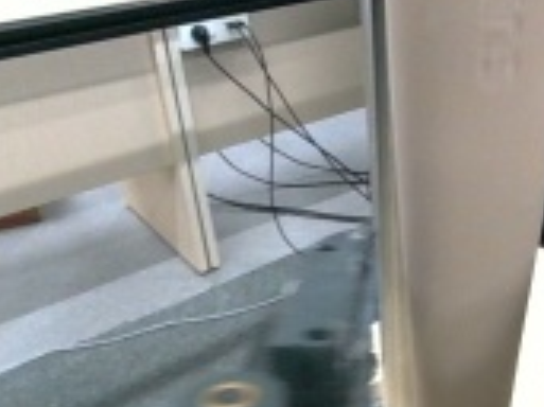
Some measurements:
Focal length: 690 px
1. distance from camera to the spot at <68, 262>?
1.90 m
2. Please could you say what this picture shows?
It shows a blurry view of dark cables hanging near a pale wooden panel, with a beige upright surface on the right.
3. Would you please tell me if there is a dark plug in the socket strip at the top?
Yes, a round dark plug is in the white socket strip.
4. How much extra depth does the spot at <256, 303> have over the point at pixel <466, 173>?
1.56 m
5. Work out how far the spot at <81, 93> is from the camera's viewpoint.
1.47 m
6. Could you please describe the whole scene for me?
A glossy or glass-like surface shows a pale wooden panel standing on a light floor, with several dark cables hanging from a white socket strip near the top. A dark, blurry object with a tan ring beside it appears near the bottom, and a thin pale cord runs across the lower left. A large beige upright surface fills the right side.
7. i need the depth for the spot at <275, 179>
2.12 m
